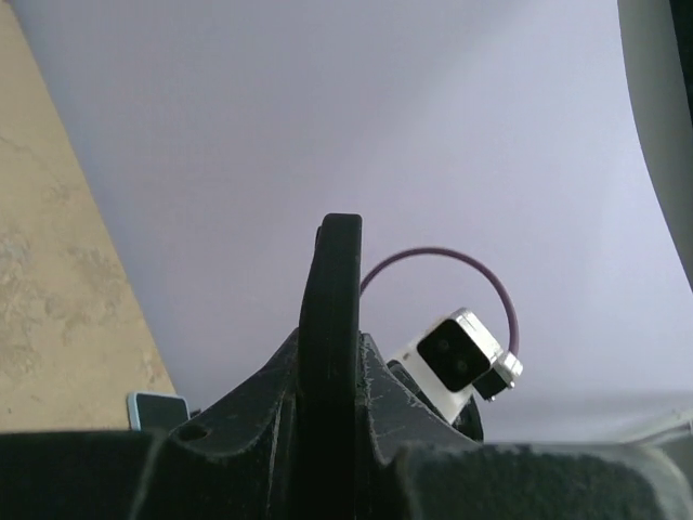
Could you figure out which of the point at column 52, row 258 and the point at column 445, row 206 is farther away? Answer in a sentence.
The point at column 445, row 206 is farther.
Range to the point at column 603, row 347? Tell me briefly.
Roughly 0.821m from the viewpoint.
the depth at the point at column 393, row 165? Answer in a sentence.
I'd say 0.777m.
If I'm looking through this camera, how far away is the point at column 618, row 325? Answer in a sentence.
It's 0.819m away.
